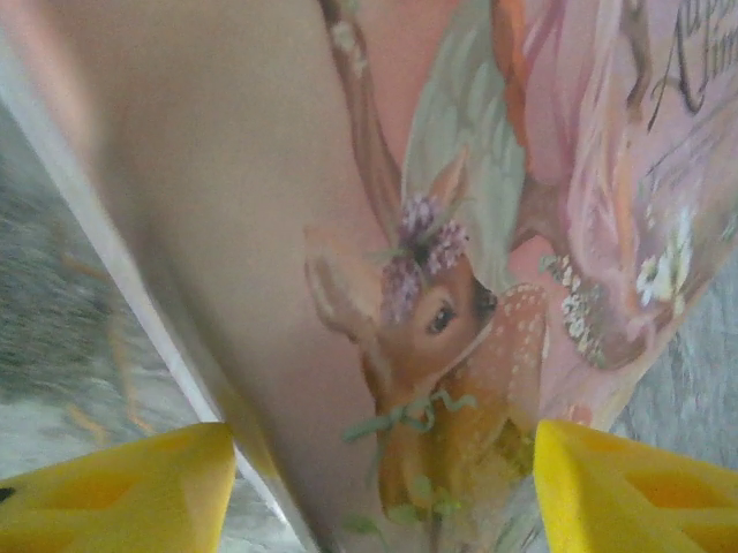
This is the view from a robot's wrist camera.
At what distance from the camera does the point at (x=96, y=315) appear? 11.3 cm.
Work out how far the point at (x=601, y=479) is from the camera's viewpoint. 6.7 cm.
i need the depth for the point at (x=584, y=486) 7.0 cm.
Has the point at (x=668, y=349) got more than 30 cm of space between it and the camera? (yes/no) Yes.
